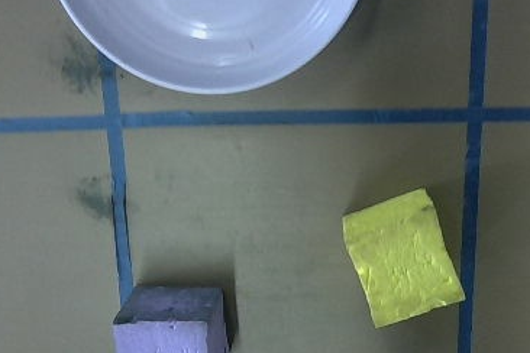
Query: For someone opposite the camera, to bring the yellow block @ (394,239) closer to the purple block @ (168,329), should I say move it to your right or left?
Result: right
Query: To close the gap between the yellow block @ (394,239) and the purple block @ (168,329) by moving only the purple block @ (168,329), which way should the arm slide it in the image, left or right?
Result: right
